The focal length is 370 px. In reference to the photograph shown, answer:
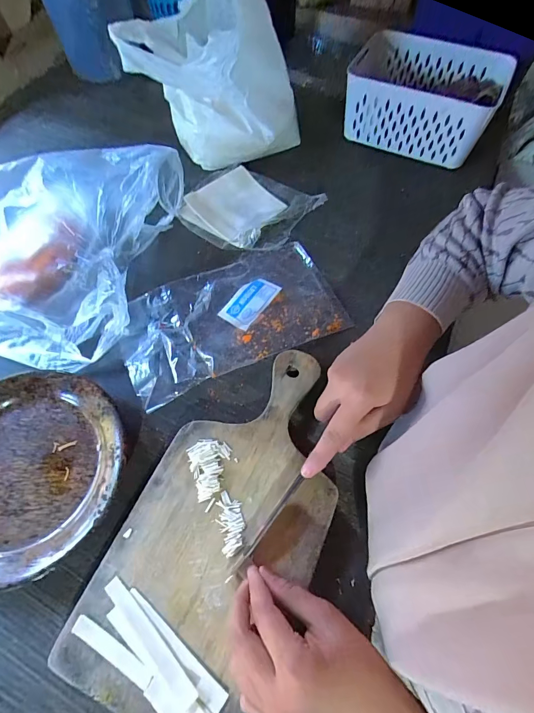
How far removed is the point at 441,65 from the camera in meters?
0.570

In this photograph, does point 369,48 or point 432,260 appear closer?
point 432,260

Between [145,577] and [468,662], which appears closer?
[468,662]

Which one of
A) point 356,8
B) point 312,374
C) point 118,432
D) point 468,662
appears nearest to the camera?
point 468,662

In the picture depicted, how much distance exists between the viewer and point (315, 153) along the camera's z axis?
2.021 feet

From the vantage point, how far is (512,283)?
0.348 metres

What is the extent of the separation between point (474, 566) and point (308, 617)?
122mm

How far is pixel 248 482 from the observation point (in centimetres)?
32.6

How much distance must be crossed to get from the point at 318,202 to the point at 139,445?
0.381 m

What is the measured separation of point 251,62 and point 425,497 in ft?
2.026

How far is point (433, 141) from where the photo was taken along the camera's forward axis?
0.527 m

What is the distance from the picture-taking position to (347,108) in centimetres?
55.0

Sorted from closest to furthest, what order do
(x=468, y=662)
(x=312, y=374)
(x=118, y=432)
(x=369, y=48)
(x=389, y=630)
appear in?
(x=468, y=662) → (x=389, y=630) → (x=118, y=432) → (x=312, y=374) → (x=369, y=48)

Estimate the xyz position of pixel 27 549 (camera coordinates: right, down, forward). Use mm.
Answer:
(-197, 159, 302)

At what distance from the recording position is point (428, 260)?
0.370 m

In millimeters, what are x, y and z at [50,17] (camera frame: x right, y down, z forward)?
(-363, -569, 614)

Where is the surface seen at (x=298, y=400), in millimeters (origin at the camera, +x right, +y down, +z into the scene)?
(31, 43, 363)

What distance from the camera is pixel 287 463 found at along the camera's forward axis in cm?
33.1

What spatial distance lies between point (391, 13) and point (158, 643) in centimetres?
100.9

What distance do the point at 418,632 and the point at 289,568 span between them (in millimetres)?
106

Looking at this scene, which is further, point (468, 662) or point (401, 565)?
point (401, 565)

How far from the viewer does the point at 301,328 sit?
1.359ft

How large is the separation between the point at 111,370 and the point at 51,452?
0.094 m
